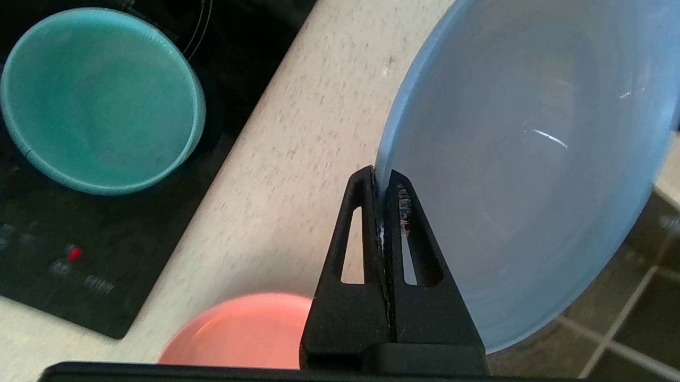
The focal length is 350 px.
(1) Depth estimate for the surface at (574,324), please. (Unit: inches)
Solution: 25.4 in
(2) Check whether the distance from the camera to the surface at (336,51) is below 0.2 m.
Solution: no
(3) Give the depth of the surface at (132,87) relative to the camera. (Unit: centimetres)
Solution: 27.0 cm
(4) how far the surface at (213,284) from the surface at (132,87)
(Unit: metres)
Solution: 0.179 m
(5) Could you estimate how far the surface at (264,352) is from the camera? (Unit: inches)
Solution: 13.0 in
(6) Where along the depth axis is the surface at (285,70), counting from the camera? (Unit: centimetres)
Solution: 29.9 cm
